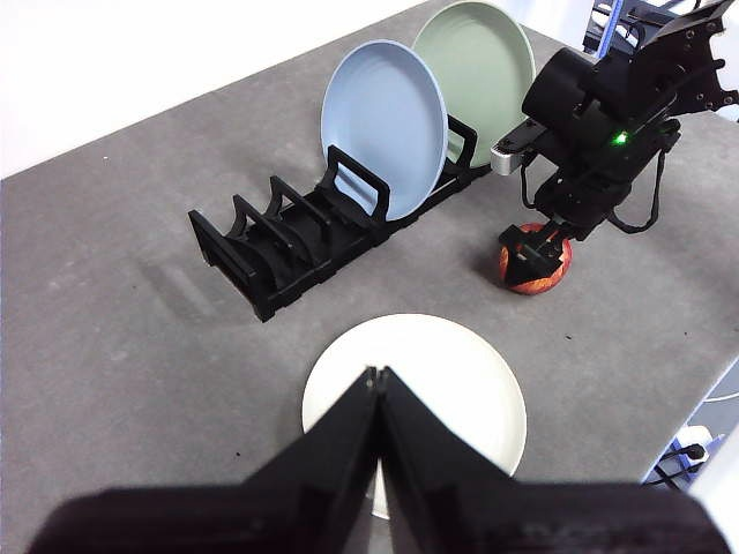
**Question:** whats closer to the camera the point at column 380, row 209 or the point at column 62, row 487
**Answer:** The point at column 62, row 487.

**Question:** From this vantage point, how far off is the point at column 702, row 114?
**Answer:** 81.2 centimeters.

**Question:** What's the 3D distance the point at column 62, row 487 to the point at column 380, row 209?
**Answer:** 41.1 centimeters.

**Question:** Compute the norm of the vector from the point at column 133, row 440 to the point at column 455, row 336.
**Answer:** 32.3 centimeters.

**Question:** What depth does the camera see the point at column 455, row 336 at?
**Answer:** 54.7 centimeters.

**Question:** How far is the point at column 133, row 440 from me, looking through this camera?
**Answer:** 48.1 centimeters.

